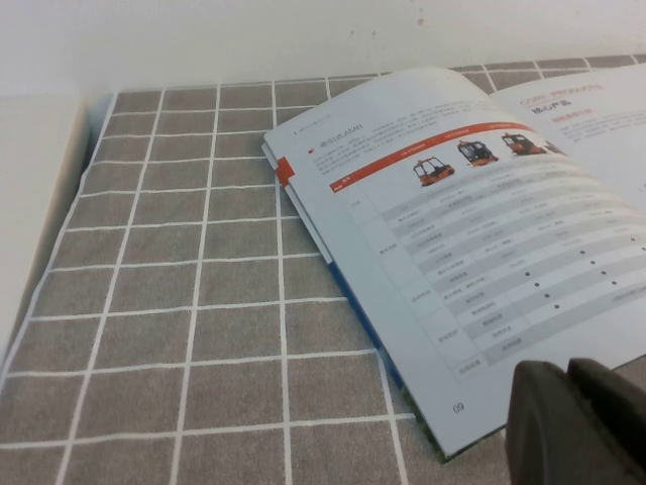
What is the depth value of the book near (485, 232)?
It's about 34.9 cm away.
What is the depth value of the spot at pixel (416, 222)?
It's about 36.5 cm away.
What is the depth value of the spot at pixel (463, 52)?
It's about 57.5 cm away.
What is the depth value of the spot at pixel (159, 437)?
It's about 28.3 cm away.
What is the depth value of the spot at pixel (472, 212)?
It's about 35.9 cm away.
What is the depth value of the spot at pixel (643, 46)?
It's about 59.1 cm away.
